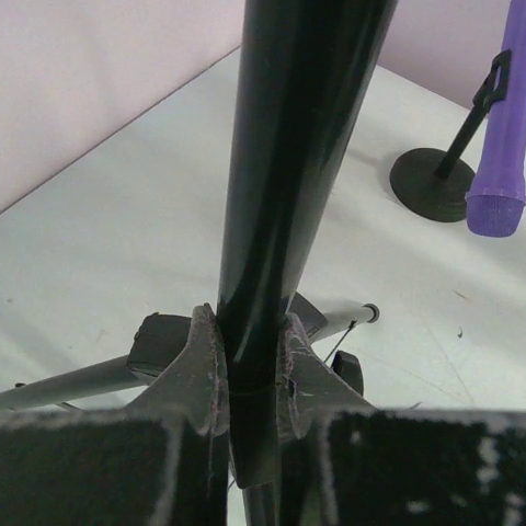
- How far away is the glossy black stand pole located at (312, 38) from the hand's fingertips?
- It's 4.1 inches.
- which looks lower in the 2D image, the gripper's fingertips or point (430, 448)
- Point (430, 448) is lower in the 2D image.
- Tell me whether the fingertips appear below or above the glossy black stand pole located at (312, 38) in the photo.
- In the photo, the fingertips are below the glossy black stand pole located at (312, 38).
